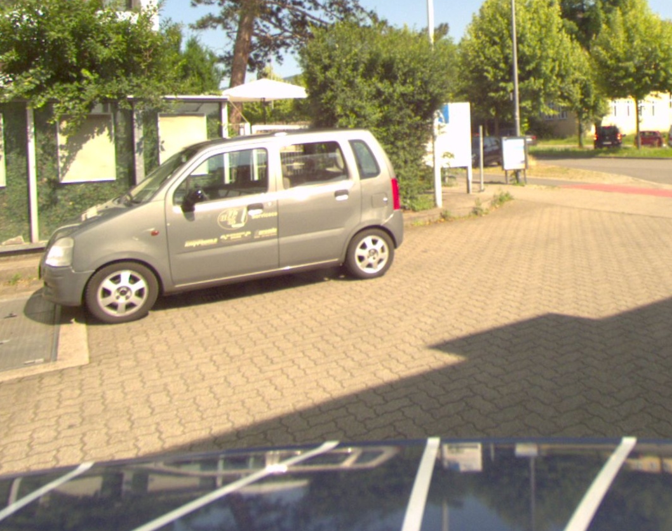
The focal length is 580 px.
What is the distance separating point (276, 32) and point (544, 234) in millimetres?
14861

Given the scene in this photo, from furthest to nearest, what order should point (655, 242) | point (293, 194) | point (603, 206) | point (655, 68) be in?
point (655, 68) > point (603, 206) > point (655, 242) > point (293, 194)

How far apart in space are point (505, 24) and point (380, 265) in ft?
62.4

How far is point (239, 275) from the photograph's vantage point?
5.76 metres

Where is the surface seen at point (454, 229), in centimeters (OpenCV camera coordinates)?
(206, -59, 963)

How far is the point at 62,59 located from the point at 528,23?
60.6 feet

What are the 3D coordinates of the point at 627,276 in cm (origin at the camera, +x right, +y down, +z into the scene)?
(339, 16, 637)

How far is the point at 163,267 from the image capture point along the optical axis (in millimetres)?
5536

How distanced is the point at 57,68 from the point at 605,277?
691 cm

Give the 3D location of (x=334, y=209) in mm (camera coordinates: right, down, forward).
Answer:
(34, -577, 5964)

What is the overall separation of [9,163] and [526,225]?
774 cm

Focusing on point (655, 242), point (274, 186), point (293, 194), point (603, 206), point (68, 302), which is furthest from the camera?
point (603, 206)

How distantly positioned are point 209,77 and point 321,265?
5204 mm

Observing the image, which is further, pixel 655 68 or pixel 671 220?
pixel 655 68

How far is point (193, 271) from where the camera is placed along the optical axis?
222 inches

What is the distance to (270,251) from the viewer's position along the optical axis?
5.85 m

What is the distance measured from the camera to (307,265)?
603 cm

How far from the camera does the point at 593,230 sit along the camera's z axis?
9124mm

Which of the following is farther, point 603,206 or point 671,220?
point 603,206

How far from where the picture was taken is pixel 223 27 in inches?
556

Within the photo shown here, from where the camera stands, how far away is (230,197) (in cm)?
701

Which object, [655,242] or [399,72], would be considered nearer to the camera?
[655,242]

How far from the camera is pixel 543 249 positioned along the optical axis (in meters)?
8.15
